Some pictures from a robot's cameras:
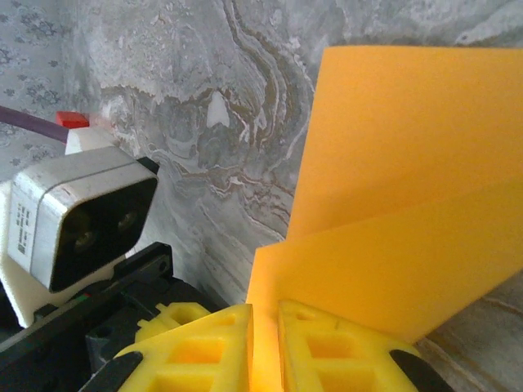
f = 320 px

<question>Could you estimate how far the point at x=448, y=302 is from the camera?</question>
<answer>2.6 in</answer>
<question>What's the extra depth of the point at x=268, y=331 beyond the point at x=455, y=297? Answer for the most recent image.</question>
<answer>1.3 in</answer>
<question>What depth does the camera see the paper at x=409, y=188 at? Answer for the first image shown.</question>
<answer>3.2 in</answer>
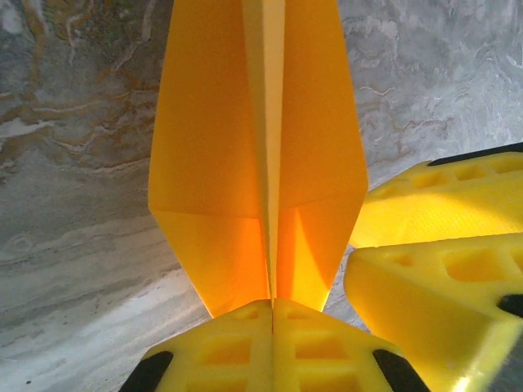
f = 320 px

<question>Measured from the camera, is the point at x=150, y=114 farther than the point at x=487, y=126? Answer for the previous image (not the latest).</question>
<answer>yes</answer>
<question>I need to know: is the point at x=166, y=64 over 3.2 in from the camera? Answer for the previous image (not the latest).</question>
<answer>yes</answer>
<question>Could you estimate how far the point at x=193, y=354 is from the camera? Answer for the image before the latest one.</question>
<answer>2.9 in</answer>
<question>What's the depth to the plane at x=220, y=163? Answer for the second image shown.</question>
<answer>3.1 in</answer>
